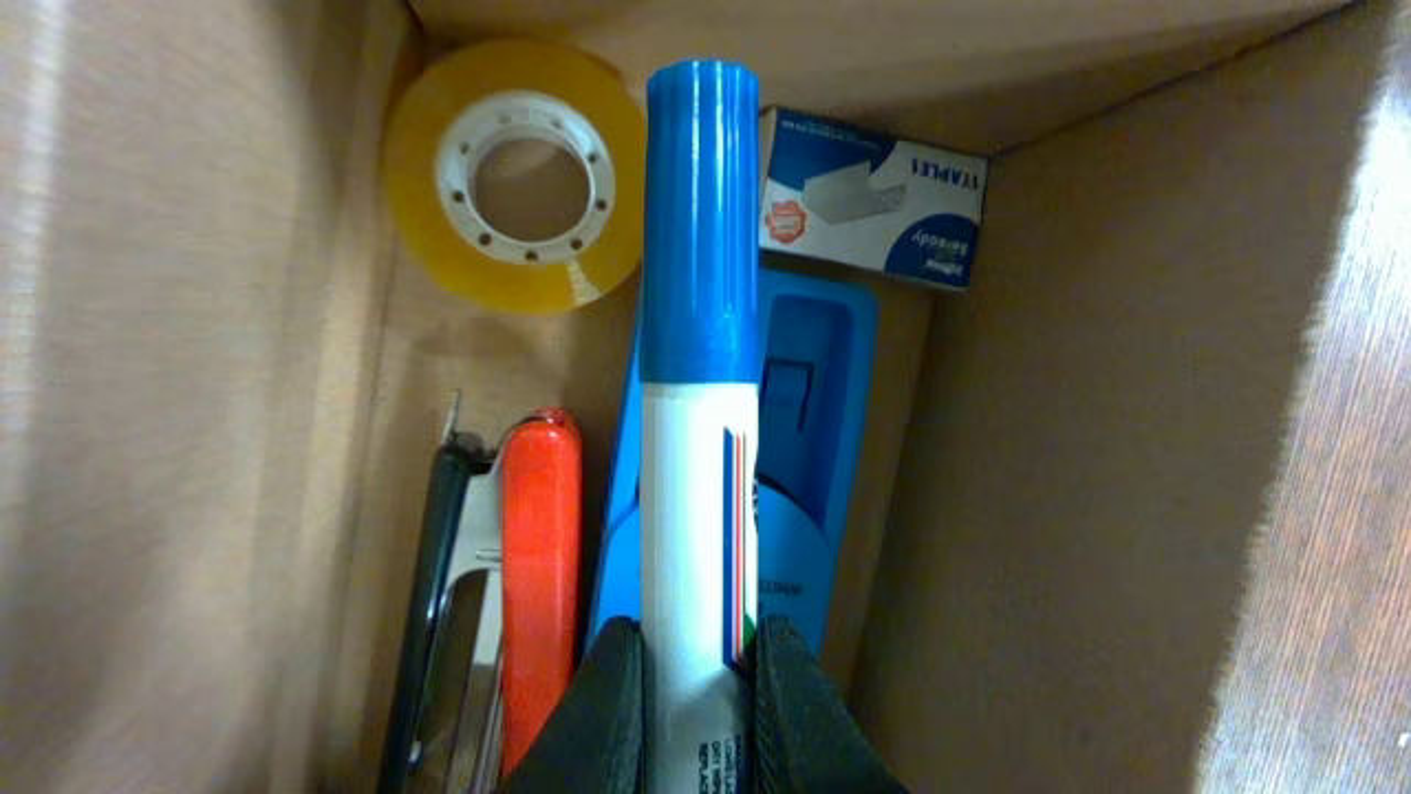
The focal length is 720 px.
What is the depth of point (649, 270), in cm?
8.5
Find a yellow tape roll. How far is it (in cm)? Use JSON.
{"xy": [508, 91], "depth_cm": 14.5}
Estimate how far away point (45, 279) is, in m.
0.066
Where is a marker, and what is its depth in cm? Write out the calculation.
Location: (702, 91)
Endpoints: (642, 427), (756, 428)
Size in the image = √((756 - 642)² + (428 - 427)²) = 114 px
Physical size ≈ 1.3 cm
Distance from the camera = focal length · physical size / size in the image = 720 · 1.3 / 114 = 8.2 cm
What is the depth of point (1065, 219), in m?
0.133
